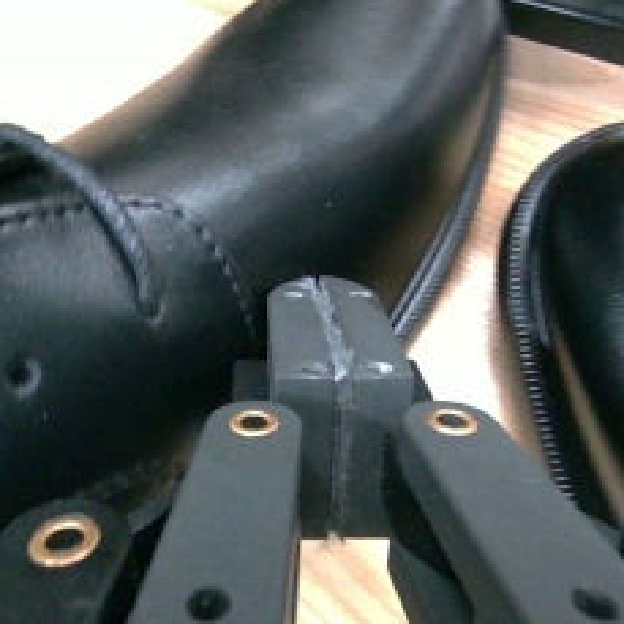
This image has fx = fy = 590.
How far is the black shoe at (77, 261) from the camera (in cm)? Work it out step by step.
Real size ≈ 5.5 cm
Opposite edges: (24, 132), (168, 479)
Size in pixels = √((168 - 24)² + (479 - 132)²) = 376 px
Distance from the camera = focal length · real size / size in pixels = 590 · 5.5 / 376 = 8.6 cm
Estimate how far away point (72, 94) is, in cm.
22.0
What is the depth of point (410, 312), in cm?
13.8
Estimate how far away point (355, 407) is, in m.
0.078
